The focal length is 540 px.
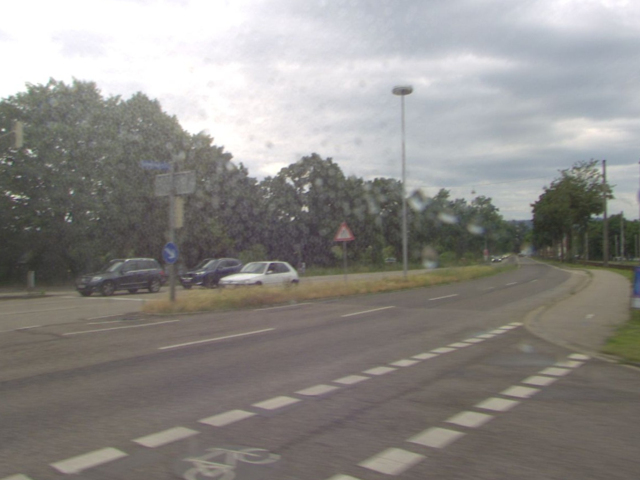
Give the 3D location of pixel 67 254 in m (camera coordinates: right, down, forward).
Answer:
(-18.60, 1.04, 38.69)

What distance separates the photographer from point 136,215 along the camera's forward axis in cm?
3709

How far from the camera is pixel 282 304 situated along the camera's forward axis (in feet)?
54.6

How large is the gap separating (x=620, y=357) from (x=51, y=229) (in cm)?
3264

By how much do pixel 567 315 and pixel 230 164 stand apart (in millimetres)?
38790

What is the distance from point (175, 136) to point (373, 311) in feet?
106

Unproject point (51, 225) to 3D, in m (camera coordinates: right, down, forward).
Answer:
(-19.30, -1.06, 37.76)

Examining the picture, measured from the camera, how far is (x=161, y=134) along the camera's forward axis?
40156mm

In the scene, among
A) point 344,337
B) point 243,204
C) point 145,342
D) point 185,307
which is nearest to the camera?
point 145,342

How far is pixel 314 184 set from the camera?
6024cm

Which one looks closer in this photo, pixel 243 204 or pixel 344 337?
pixel 344 337

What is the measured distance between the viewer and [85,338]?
9.24 metres

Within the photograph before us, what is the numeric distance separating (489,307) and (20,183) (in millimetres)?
28967

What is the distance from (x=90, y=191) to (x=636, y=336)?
39728 millimetres

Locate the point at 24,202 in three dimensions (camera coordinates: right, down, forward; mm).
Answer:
(-18945, -2291, 33451)

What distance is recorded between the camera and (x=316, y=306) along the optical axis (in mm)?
15928

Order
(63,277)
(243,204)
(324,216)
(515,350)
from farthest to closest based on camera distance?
1. (324,216)
2. (243,204)
3. (63,277)
4. (515,350)

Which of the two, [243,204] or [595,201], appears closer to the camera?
[243,204]

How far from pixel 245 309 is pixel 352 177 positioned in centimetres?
5749

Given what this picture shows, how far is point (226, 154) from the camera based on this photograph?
4836 cm

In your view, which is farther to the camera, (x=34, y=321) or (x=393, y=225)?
(x=393, y=225)

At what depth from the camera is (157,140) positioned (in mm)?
40274

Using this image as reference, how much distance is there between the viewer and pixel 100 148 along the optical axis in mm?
35705
